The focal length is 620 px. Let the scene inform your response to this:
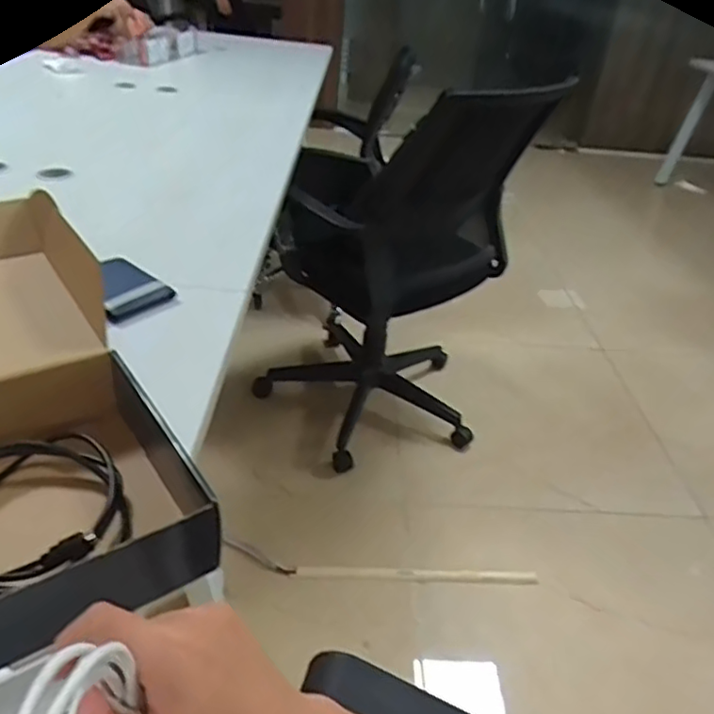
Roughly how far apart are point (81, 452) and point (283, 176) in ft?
2.663

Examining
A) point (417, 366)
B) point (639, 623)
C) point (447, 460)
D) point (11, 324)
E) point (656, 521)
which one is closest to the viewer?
point (11, 324)

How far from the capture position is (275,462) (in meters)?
1.751

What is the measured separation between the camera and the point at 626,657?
4.279 feet

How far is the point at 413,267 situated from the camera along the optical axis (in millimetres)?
1729

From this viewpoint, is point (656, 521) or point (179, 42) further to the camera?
point (179, 42)

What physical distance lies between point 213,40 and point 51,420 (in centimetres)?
226.7

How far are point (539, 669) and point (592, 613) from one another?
0.561ft

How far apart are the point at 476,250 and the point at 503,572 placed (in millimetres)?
796

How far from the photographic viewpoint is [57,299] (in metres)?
0.678

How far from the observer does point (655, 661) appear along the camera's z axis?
1.298 meters

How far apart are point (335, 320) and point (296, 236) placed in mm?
710

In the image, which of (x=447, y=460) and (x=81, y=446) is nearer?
(x=81, y=446)

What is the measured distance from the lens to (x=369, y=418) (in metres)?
1.811

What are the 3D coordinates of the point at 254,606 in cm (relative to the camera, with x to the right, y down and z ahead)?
(-21.4, 52.1, 130.2)

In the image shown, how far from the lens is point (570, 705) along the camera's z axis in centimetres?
125.9

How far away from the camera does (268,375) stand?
185.6 cm

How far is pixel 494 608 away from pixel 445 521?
223 mm

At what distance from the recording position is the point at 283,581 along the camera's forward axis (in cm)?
133.9

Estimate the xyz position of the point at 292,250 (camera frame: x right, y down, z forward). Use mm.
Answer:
(-152, -251, 1461)

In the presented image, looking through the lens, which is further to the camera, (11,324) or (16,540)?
(11,324)

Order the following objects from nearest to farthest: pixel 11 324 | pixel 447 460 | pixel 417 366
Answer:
pixel 11 324, pixel 447 460, pixel 417 366

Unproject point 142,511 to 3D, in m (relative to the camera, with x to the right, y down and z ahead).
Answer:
(-0.186, 0.134, 0.539)
